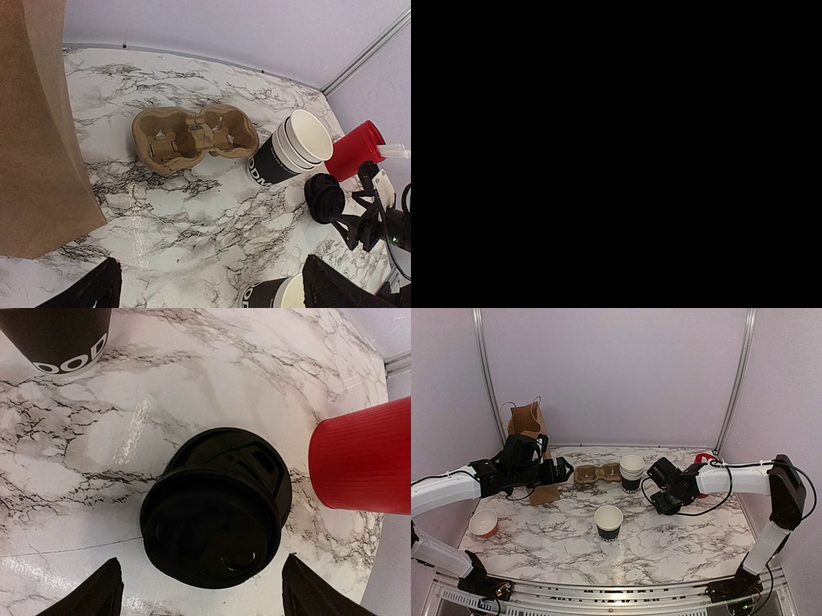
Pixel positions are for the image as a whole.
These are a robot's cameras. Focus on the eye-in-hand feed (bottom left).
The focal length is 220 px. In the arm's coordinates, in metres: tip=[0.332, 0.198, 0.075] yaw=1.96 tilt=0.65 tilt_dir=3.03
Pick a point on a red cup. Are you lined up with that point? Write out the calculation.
Red cup: pixel (363, 462)
Going straight down, the gripper lands at: (185, 554)
Error right in the image: about 0.148 m
Error up in the image: about 0.054 m
Image right, in the arm's axes = (cos(yaw), sin(yaw)) = (cos(1.96), sin(1.96)) = (-0.379, 0.925)
Image up, in the arm's axes = (-sin(yaw), cos(yaw)) = (-0.925, -0.379)
Move = error right * image right + error up * image up = 0.148 * (-0.379, 0.925) + 0.054 * (-0.925, -0.379) = (-0.106, 0.116) m
Target = tip + move = (0.332, 0.198) + (-0.106, 0.116) = (0.226, 0.314) m
Length of the move = sqrt((-0.106)^2 + 0.116^2) = 0.157 m
Lined up (within 0.02 m)? 0.157 >= 0.02, so no
